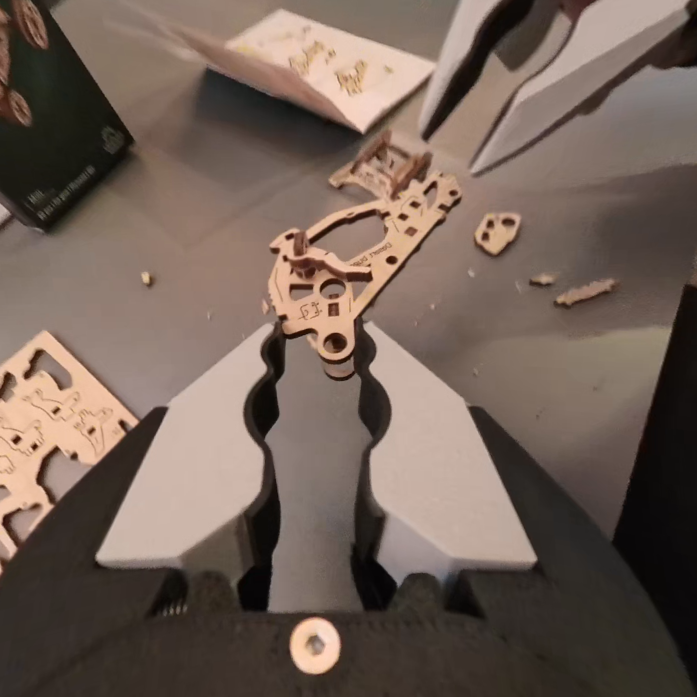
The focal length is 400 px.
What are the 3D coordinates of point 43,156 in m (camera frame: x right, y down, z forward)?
(-0.186, -0.117, 0.237)

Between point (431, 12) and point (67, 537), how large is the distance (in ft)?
1.45

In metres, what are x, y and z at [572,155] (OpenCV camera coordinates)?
(0.140, -0.122, 0.274)

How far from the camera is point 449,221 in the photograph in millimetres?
253

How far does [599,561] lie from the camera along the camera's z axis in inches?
2.52

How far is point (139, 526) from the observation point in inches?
2.49

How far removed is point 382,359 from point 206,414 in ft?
0.16

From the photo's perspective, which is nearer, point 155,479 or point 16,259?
point 155,479

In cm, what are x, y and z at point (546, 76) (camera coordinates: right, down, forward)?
(6.2, -8.6, 13.7)

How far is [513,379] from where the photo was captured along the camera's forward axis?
8.06 inches

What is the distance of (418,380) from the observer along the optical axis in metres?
0.10

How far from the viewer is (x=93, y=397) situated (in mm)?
200

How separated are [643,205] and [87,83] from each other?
34.5 cm

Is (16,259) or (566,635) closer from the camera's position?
(566,635)

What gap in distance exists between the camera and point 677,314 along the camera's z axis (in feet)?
0.76

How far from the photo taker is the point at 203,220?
10.17 inches

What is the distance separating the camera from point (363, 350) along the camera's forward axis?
12.1cm

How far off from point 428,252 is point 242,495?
0.660 ft

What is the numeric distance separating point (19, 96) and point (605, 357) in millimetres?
345

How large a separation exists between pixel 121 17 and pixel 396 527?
19.99 inches
